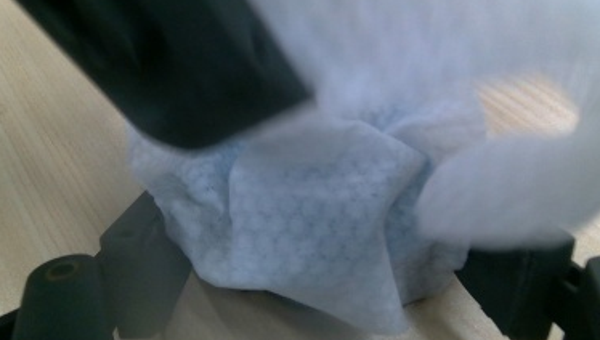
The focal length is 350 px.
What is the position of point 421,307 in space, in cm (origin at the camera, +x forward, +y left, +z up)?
(9.2, -3.2, -3.6)

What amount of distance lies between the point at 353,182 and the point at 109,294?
0.051m

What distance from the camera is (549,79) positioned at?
13.9 cm

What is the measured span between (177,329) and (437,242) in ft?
0.227

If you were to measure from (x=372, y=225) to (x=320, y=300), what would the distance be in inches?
0.76

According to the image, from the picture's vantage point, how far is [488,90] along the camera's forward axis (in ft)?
0.451

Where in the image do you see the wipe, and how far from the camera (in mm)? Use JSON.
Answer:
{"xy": [307, 220], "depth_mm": 65}

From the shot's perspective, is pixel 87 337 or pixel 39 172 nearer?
pixel 87 337

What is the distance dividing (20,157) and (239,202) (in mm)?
100

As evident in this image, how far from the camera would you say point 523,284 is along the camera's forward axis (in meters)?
0.067

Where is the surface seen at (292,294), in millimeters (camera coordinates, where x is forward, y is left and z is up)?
(70, 2, -25)

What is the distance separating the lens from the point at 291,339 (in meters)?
0.091

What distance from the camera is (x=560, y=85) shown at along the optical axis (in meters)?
0.136

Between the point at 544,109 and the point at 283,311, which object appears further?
the point at 544,109

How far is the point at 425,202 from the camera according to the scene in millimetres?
71

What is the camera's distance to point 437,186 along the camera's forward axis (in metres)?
0.070

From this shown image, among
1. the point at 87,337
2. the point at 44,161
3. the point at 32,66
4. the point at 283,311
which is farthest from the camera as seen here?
the point at 32,66

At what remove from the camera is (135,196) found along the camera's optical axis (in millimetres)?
110
